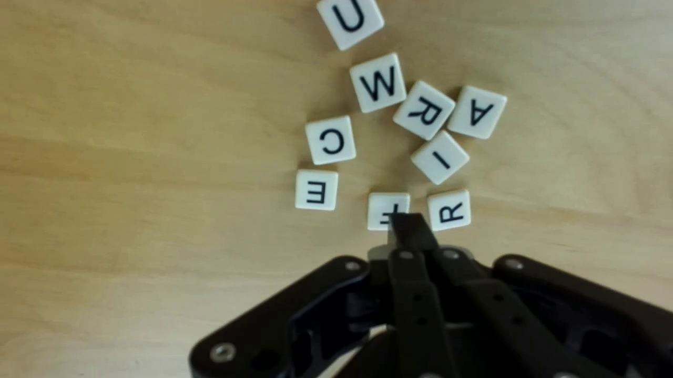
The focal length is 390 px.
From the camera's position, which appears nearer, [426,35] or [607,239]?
[426,35]

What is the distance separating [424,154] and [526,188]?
0.177 ft

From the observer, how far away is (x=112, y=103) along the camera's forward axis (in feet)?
0.507

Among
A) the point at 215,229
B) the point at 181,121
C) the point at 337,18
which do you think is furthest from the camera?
the point at 215,229

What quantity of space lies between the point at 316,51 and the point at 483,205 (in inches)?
4.09

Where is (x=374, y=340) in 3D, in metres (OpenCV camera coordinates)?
(0.008, 0.036, 0.092)

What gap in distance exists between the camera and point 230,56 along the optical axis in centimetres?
14.7

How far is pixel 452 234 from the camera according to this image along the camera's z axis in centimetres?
19.0

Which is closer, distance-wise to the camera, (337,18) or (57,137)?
(337,18)

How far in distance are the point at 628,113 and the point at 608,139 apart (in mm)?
13

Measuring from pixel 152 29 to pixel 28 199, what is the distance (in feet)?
0.332

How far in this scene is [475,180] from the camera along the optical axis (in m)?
0.176

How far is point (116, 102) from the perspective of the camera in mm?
154

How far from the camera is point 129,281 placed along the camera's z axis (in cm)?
19.9

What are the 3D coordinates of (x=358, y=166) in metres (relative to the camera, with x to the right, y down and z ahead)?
(0.008, -0.012, 0.171)

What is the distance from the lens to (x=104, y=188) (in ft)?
0.567

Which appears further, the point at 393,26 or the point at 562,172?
the point at 562,172

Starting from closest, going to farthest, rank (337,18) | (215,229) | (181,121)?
(337,18) → (181,121) → (215,229)

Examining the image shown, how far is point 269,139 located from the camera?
0.163 meters

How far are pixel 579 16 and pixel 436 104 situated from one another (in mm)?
60

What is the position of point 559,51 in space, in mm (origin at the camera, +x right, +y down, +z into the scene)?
(85, -55, 150)

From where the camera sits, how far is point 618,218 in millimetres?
189

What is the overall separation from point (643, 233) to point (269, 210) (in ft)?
0.608
